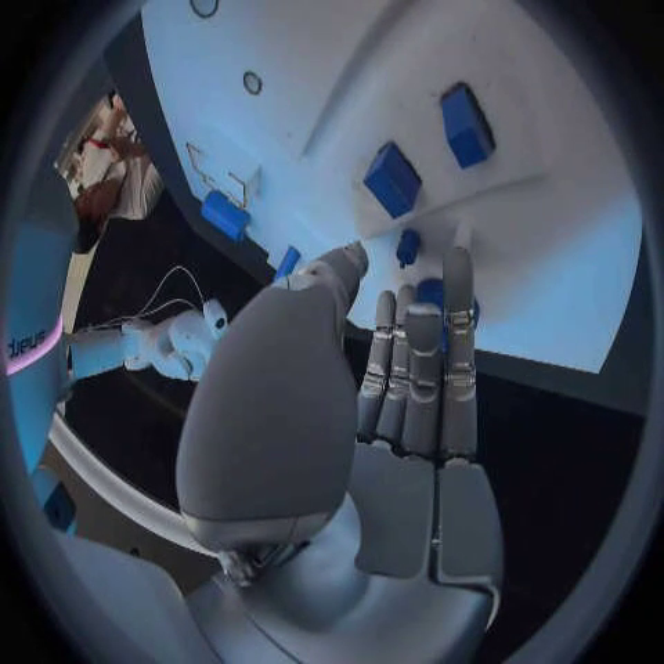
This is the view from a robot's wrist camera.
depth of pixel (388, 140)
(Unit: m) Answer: 0.065 meters.
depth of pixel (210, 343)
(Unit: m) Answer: 0.310 meters.
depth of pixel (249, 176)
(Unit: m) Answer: 0.128 meters.
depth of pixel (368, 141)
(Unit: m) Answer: 0.071 meters.
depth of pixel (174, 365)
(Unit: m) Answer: 0.302 meters.
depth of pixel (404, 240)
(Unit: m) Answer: 0.113 meters.
